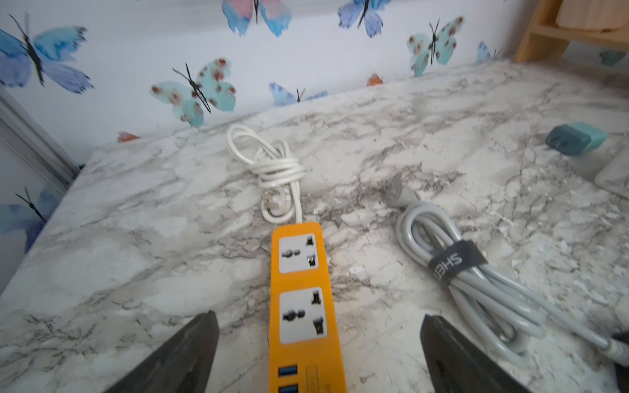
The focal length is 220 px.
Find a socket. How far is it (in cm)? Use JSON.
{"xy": [298, 247], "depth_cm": 20.3}
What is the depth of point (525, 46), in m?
0.520
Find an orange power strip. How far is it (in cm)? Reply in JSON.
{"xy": [304, 359], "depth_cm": 14.8}
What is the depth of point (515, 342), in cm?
15.8
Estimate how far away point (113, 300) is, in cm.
21.6
